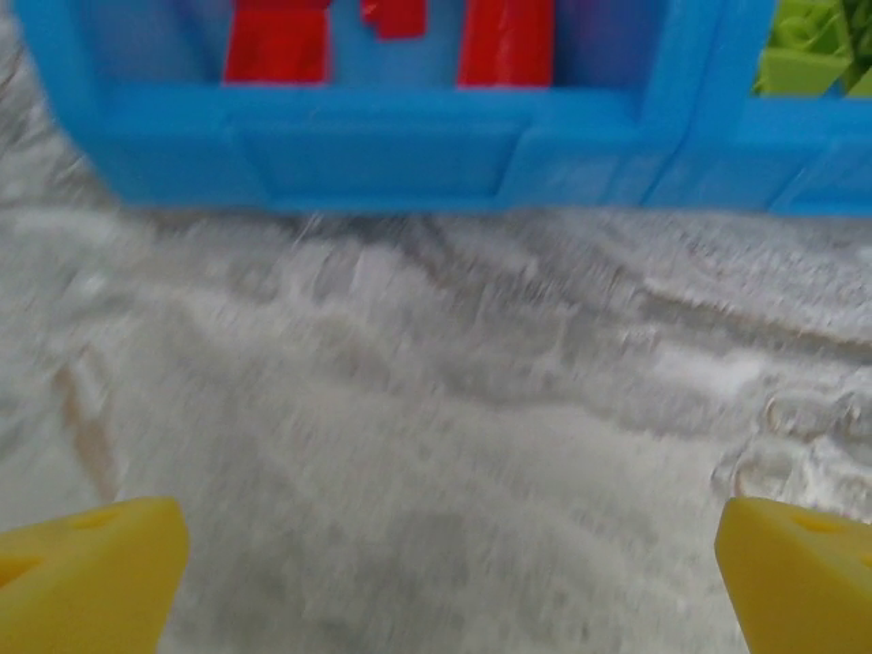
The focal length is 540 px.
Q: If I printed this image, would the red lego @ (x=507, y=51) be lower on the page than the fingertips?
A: nope
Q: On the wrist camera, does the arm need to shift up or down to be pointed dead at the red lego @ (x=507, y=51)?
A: up
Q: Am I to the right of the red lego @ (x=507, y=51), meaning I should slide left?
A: nope
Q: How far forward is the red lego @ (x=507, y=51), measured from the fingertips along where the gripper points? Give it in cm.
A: 14.2 cm
